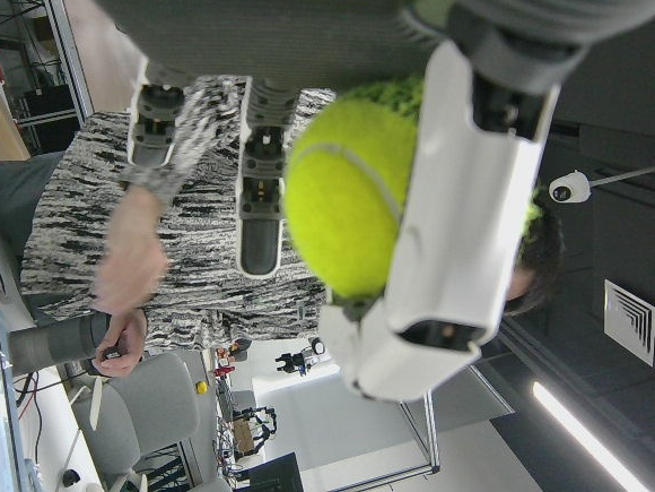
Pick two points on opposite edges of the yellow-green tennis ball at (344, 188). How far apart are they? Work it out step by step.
Actual size ~ 4.3 cm
Edges: (328, 285), (363, 86)
Apparent size = sqrt((363 - 328)**2 + (285 - 86)**2) = 202 px
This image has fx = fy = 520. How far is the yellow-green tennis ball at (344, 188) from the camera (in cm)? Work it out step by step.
Depth = focal length * actual size / apparent size = 520 * 4.3 / 202 = 11.1 cm
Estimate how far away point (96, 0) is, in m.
0.086
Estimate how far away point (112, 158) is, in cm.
98.9
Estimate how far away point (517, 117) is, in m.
0.077
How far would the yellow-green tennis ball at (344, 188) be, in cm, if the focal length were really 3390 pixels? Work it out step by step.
Depth = focal length * actual size / apparent size = 3390 * 4.3 / 202 = 72.2 cm
